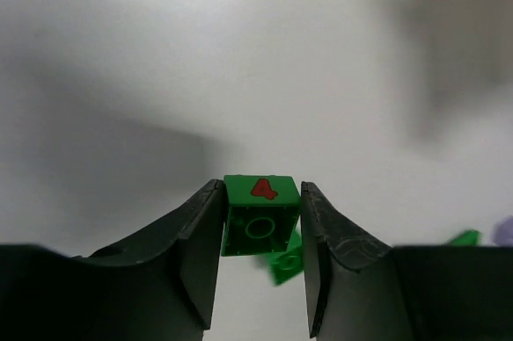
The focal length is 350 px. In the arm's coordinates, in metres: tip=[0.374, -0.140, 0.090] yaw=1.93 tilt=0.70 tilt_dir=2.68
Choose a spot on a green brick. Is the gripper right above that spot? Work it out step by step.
Green brick: at (262, 216)
Spot straight below the gripper: (262, 188)
Gap right in the picture ~ -0.006 m
Gap up in the picture ~ -0.005 m
Picture right, in the arm's axes = (cos(yaw), sin(yaw)) = (cos(1.93), sin(1.93)) = (-0.352, 0.936)
Picture up, in the arm's axes = (-sin(yaw), cos(yaw)) = (-0.936, -0.352)
Move = gap right * picture right + gap up * picture up = -0.006 * (-0.352, 0.936) + (-0.005) * (-0.936, -0.352) = (0.007, -0.004) m
Target = tip + move = (0.374, -0.140) + (0.007, -0.004) = (0.381, -0.144) m
Distance to move = sqrt(0.007**2 + (-0.004)**2) = 0.008 m
Lined up (within 0.02 m)? 0.008 < 0.02, so yes
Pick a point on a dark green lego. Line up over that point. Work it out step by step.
Dark green lego: at (462, 238)
Spot straight below the gripper: (262, 188)
Gap right in the picture ~ 0.298 m
Gap up in the picture ~ -0.190 m
Picture right, in the arm's axes = (cos(yaw), sin(yaw)) = (cos(1.93), sin(1.93)) = (-0.352, 0.936)
Picture up, in the arm's axes = (-sin(yaw), cos(yaw)) = (-0.936, -0.352)
Move = gap right * picture right + gap up * picture up = 0.298 * (-0.352, 0.936) + (-0.190) * (-0.936, -0.352) = (0.073, 0.346) m
Target = tip + move = (0.374, -0.140) + (0.073, 0.346) = (0.447, 0.206) m
Distance to move = sqrt(0.073**2 + 0.346**2) = 0.354 m
Lined up before the move (within 0.02 m)? 0.354 >= 0.02, so no
